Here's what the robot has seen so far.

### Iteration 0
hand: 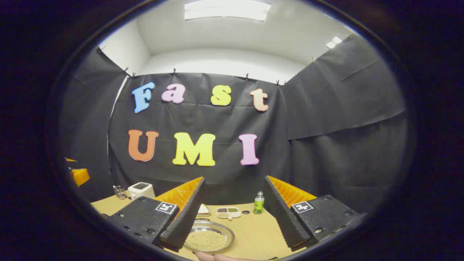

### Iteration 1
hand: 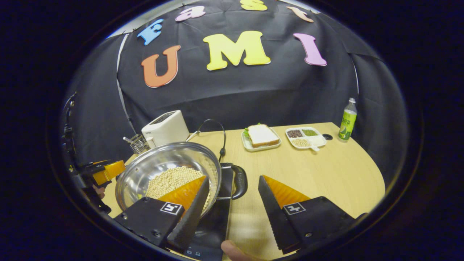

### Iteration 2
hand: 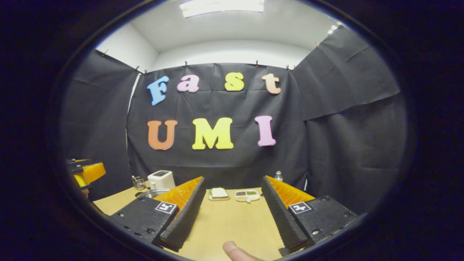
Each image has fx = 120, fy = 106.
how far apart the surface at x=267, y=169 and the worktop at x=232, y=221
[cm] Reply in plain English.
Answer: The distance is about 63.6 centimeters.
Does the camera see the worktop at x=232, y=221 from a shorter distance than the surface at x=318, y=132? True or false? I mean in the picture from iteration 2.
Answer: True.
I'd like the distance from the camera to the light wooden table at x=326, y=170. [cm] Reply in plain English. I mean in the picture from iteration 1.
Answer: Maybe 23.6 centimeters.
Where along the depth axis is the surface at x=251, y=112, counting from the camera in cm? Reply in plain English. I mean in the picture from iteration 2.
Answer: Depth: 100.3 centimeters.
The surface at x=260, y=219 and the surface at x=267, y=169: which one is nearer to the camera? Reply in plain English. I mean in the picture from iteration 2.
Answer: It's the surface at x=260, y=219.
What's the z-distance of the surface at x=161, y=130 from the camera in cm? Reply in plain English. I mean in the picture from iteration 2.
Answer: Somewhere near 97.1 centimeters.
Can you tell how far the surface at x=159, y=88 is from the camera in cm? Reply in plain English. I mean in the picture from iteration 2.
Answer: Roughly 101.3 centimeters.
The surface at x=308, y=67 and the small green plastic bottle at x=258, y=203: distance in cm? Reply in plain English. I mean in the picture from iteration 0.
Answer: Approximately 140.5 centimeters.
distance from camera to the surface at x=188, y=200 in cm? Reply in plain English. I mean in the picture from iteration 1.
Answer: I'd say 8.5 centimeters.
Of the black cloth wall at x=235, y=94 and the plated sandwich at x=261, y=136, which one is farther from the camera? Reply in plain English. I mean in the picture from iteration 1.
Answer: I'd go with the black cloth wall.
